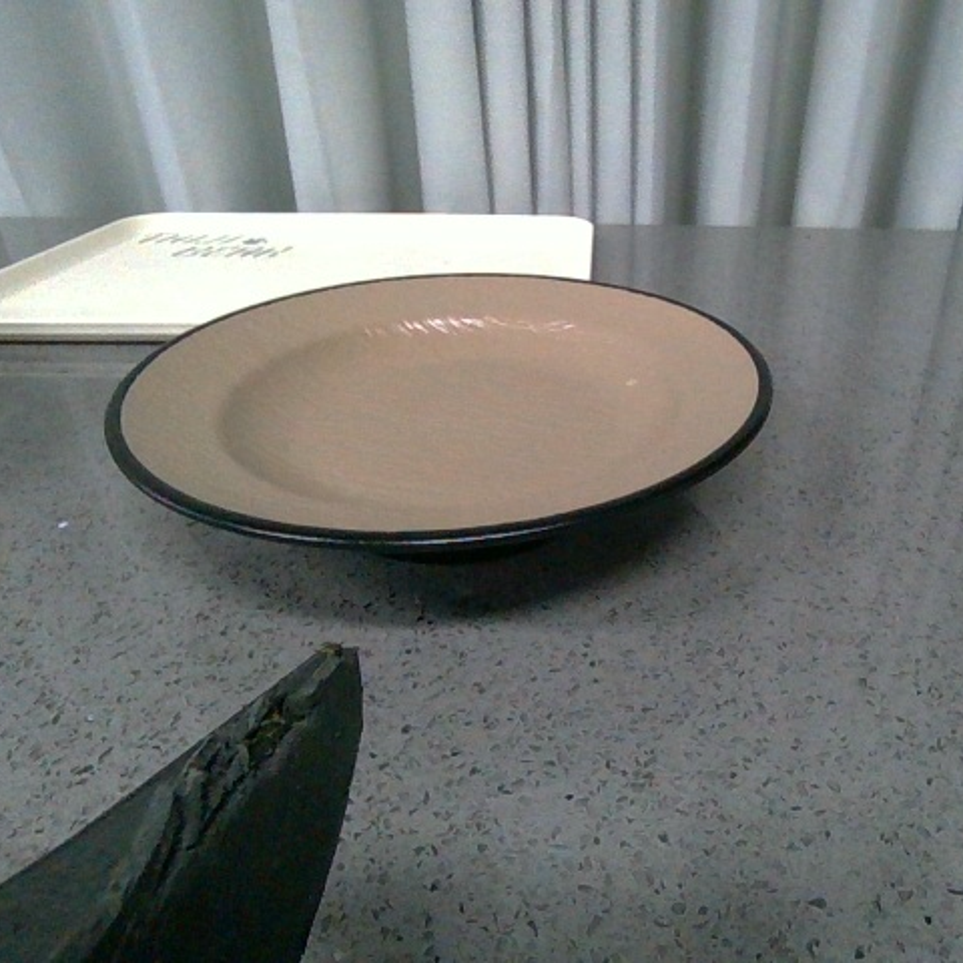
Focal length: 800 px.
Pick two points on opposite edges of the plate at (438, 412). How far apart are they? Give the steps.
Physical span ≈ 20.5 cm
Edge pixels: (107, 415), (765, 415)
Apparent span = 765 - 107 = 658 px
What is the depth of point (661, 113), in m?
0.65
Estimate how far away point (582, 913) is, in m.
0.16
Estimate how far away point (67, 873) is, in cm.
6.4
